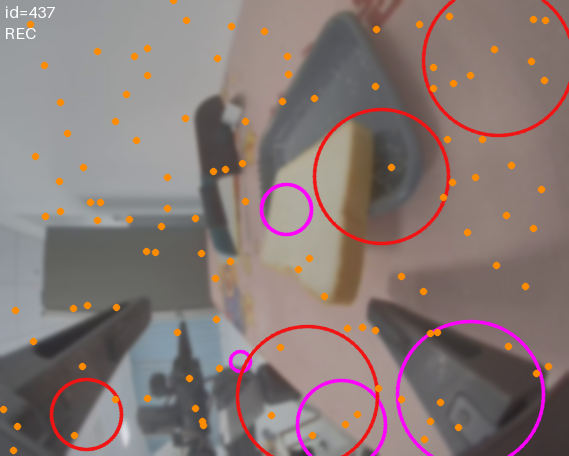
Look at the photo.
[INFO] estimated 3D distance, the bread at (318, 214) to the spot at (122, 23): 21.2 inches
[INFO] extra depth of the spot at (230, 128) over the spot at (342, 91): 9.5 inches
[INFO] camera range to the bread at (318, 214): 4.4 inches
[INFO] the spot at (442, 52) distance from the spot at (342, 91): 2.5 inches
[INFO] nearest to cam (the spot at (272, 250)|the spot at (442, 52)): The spot at (442, 52)
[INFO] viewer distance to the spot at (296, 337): 8.0 inches
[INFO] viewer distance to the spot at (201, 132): 13.0 inches
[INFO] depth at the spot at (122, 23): 10.9 inches
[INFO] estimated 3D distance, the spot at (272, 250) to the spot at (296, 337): 3.8 inches
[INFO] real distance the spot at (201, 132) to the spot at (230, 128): 2.1 inches
